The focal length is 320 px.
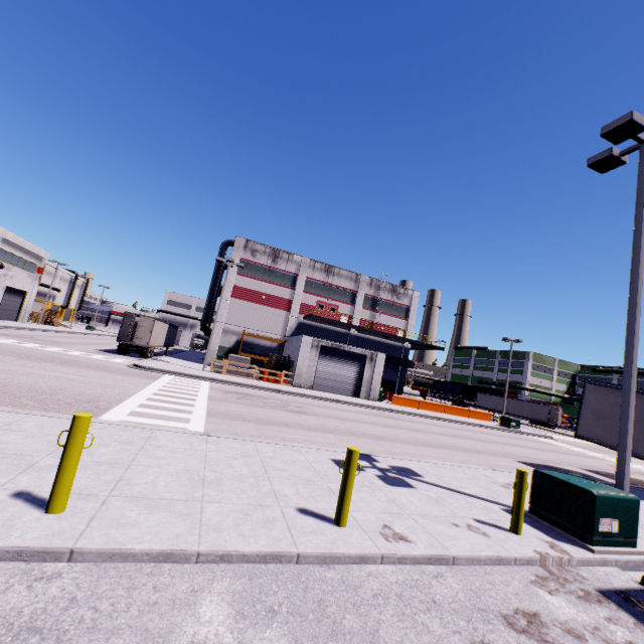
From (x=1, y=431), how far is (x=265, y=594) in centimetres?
614

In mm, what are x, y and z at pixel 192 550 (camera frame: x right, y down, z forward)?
(-1527, 2704, 3803)

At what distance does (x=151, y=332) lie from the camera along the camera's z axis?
30.0 meters

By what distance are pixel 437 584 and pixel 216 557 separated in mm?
2950

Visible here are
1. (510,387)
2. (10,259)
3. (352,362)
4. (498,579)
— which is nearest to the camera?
(498,579)

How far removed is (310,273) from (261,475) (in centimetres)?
3424

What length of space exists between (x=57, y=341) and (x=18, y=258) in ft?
74.7

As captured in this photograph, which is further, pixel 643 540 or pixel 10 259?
pixel 10 259

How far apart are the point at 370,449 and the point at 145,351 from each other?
2555 cm

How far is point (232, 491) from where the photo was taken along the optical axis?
5566mm

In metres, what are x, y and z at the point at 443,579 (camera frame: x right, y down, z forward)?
(1.69, 3.59, 4.50)

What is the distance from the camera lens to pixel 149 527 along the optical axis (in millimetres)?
4062

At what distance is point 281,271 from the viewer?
38406mm

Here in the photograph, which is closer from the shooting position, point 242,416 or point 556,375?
point 242,416

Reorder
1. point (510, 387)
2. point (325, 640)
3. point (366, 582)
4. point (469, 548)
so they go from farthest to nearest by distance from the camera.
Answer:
1. point (510, 387)
2. point (469, 548)
3. point (366, 582)
4. point (325, 640)

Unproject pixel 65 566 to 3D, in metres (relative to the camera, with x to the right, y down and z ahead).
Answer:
(-2.68, 2.55, 3.37)

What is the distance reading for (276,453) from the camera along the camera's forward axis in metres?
8.27

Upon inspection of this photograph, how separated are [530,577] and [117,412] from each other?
11017 millimetres

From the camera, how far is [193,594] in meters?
3.34

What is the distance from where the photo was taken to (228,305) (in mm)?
36250

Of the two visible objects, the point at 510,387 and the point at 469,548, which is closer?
the point at 469,548

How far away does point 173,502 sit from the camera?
4.79 metres

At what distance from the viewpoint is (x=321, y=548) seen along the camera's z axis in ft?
14.3
